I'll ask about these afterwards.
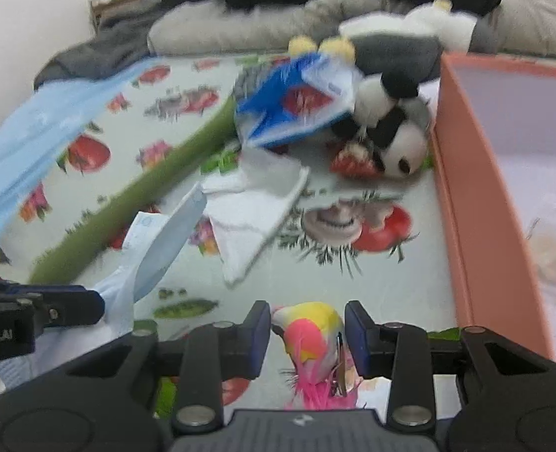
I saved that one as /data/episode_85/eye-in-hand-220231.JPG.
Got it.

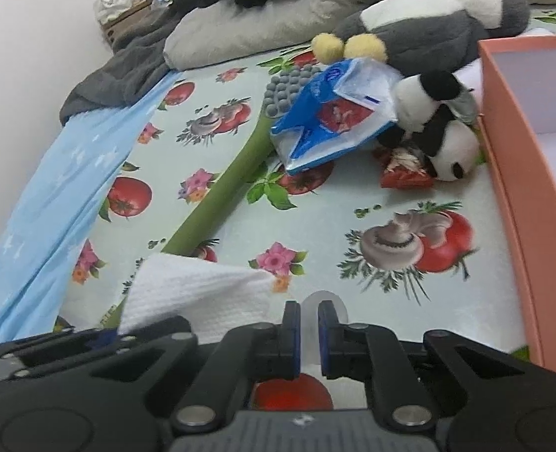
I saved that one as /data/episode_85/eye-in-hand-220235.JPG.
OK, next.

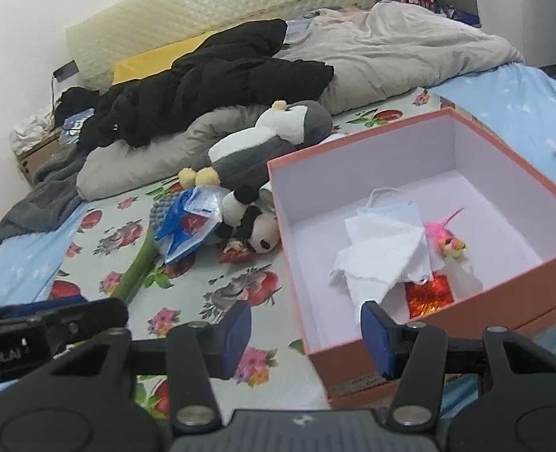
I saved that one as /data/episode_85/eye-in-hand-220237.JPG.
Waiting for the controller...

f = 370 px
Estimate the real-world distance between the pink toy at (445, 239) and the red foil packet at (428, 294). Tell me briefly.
Estimated: 3.2 inches.
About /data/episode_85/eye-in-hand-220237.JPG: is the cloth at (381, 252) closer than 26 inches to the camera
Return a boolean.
True
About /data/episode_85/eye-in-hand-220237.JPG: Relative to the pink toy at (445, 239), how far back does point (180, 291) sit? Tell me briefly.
5.2 inches farther.
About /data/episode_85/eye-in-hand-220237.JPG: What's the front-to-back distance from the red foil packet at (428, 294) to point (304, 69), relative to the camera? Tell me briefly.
Point (304, 69) sits 15.0 inches further back.
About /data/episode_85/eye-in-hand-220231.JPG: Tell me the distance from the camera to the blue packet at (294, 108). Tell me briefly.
15.2 inches, roughly.
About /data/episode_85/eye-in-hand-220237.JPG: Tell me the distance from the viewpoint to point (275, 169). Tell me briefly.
Somewhere near 21.7 inches.
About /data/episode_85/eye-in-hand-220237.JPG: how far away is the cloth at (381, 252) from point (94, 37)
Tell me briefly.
Roughly 84.7 inches in a straight line.
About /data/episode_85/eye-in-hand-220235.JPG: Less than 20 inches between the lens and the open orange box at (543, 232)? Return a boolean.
True
